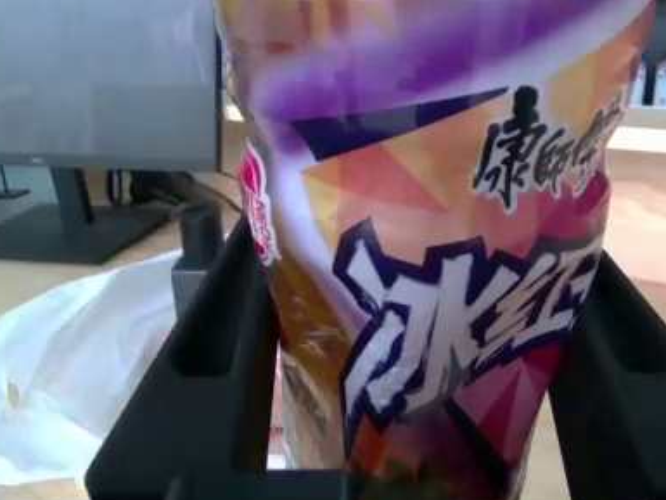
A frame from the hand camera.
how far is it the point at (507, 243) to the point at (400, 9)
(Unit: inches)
1.3
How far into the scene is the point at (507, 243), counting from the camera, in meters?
0.073
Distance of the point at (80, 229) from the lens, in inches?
30.8
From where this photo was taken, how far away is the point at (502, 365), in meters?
0.083
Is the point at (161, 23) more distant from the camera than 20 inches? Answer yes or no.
yes
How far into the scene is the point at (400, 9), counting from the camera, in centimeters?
6.1
